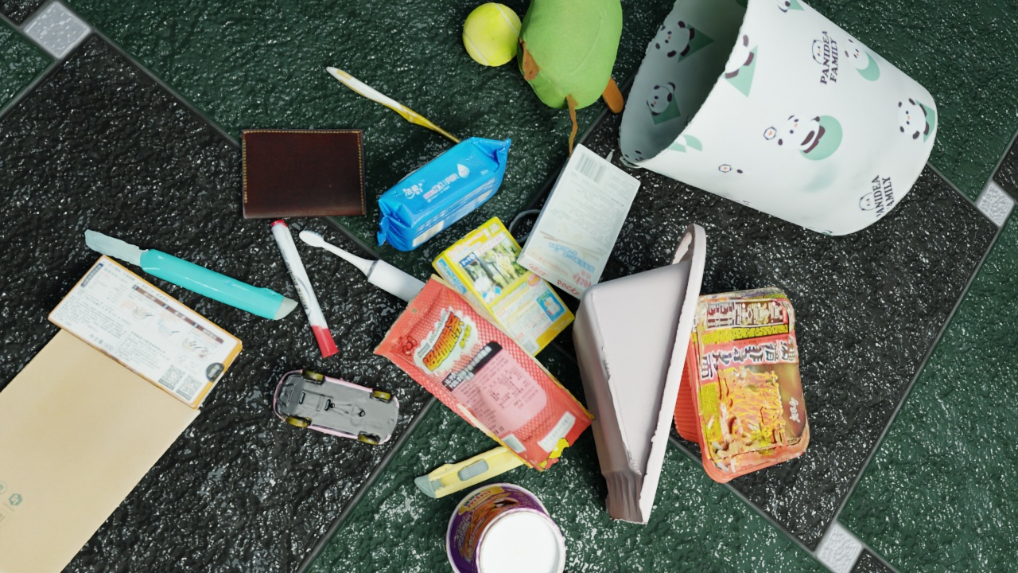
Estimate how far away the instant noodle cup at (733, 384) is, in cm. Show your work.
Edge pixels: (725, 292), (725, 483)
True size across the view: about 20.2 cm
Size in the image = 483 - 292 = 191 px
Focal length: about 730 px
Depth = focal length * true size / size in the image = 730 * 20.2 / 191 = 77.2 cm
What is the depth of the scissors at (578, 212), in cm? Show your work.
Edge pixels: (611, 163), (551, 283)
True size across the view: about 15.0 cm
Size in the image = sqrt((611 - 551)^2 + (283 - 163)^2) = 134 px
Depth = focal length * true size / size in the image = 730 * 15.0 / 134 = 81.7 cm
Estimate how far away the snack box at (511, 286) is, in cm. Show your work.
Edge pixels: (461, 237), (545, 346)
True size across the view: about 14.2 cm
Size in the image = sqrt((545 - 461)^2 + (346 - 237)^2) = 138 px
Depth = focal length * true size / size in the image = 730 * 14.2 / 138 = 75.1 cm
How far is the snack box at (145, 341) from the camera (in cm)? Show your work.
Edge pixels: (74, 286), (219, 377)
True size across the view: about 16.1 cm
Size in the image = sqrt((219 - 74)^2 + (377 - 286)^2) = 171 px
Depth = focal length * true size / size in the image = 730 * 16.1 / 171 = 68.7 cm
